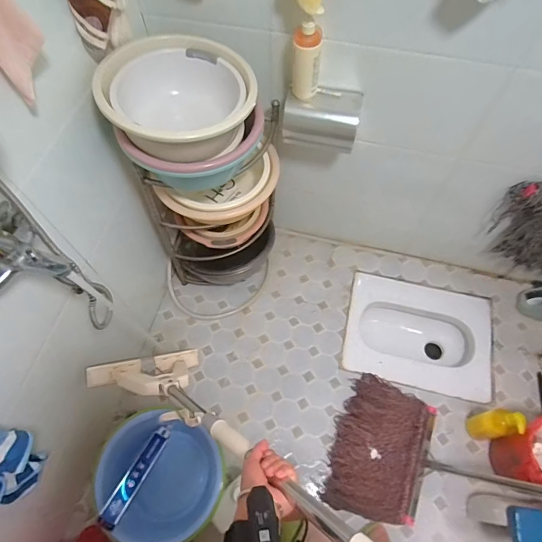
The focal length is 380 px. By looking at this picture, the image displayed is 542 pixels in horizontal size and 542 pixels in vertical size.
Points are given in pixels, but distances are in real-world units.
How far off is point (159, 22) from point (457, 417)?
1522 mm

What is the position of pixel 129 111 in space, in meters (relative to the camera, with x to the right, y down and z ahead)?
(-0.335, -0.377, 0.906)

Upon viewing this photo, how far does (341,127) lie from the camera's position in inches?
39.51

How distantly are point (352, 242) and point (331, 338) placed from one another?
1.369 ft

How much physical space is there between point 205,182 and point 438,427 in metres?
1.110

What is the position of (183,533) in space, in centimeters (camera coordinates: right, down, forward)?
(-22.2, 66.3, 96.7)

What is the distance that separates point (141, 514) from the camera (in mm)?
951

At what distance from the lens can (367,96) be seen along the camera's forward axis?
1.014m

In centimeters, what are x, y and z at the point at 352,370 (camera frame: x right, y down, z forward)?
(29.8, 36.4, 140.4)

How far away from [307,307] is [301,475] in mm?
589

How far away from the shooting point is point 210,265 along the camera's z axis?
4.614 feet

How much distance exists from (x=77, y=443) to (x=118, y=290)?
0.530 metres

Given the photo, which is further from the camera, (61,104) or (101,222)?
(101,222)

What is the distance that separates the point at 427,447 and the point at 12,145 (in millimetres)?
1386

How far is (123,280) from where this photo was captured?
1167mm

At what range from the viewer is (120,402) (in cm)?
130.8

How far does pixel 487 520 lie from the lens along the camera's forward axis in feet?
3.684

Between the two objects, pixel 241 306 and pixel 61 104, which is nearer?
pixel 61 104

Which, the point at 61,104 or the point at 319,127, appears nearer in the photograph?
the point at 61,104

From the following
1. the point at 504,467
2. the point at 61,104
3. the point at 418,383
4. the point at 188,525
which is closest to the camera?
the point at 61,104

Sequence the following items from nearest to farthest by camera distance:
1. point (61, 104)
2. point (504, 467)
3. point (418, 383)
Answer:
point (61, 104)
point (504, 467)
point (418, 383)

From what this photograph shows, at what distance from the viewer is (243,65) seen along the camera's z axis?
87.7cm

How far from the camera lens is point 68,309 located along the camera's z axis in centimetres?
95.2
